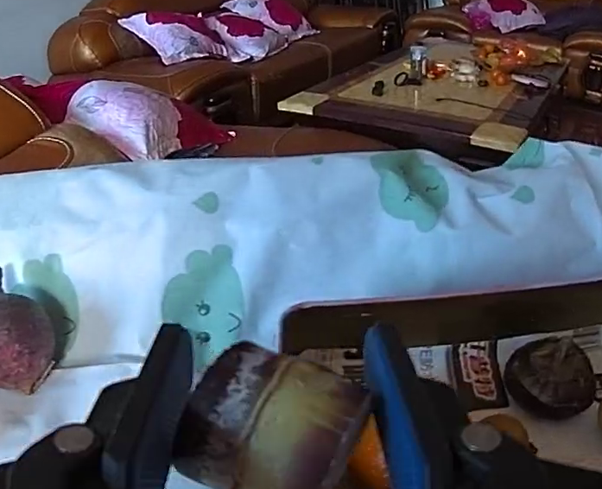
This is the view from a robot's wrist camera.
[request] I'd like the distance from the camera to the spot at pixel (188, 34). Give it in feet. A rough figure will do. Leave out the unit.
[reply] 7
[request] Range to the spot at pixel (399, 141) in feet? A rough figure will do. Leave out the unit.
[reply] 5
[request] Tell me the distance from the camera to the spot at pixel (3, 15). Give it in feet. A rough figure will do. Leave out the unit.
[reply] 7
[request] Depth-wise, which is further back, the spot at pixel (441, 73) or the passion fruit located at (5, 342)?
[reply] spot at pixel (441, 73)
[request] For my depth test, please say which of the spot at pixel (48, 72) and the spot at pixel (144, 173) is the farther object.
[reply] spot at pixel (48, 72)
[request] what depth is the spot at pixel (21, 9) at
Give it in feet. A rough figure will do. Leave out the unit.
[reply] 7
